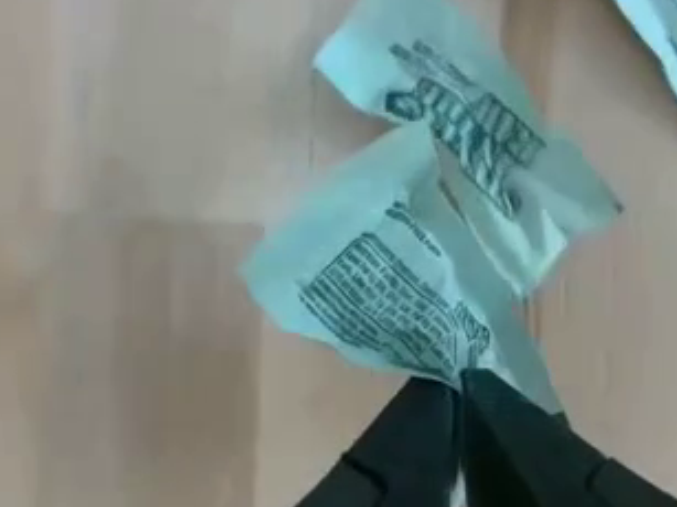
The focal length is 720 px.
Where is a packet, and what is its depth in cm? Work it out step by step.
Location: (409, 60)
Edges: (358, 2), (568, 241)
Span in the image = √((568 - 358)² + (241 - 2)²) = 318 px
Physical span ≈ 6.0 cm
Depth = focal length · physical span / span in the image = 720 · 6.0 / 318 = 13.6 cm
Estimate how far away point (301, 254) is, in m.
0.132
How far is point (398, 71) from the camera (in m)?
0.134
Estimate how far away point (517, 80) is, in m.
0.137
